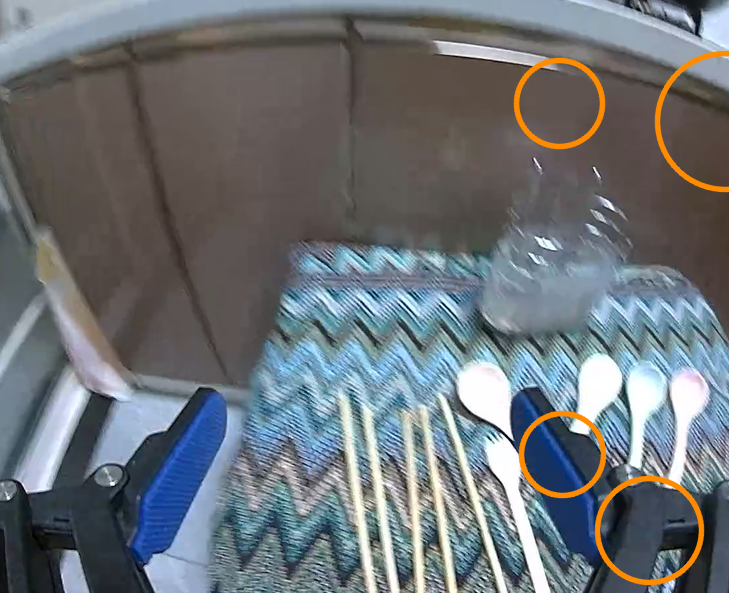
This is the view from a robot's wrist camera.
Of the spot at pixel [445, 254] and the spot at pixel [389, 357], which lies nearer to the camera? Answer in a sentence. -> The spot at pixel [389, 357] is closer to the camera.
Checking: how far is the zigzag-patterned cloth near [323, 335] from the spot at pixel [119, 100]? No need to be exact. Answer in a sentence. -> They're about 381 mm apart.
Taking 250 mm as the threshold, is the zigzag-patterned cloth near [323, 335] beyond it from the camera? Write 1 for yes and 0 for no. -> 1
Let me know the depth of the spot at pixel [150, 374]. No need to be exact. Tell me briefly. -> Around 807 mm.
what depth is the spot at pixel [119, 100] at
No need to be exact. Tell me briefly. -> Roughly 392 mm.
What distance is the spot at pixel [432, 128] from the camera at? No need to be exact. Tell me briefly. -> Roughly 413 mm.
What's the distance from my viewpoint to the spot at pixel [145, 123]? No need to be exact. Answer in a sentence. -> The spot at pixel [145, 123] sits about 416 mm away.
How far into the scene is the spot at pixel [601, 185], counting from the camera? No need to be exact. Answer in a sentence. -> It's roughly 437 mm from the lens.
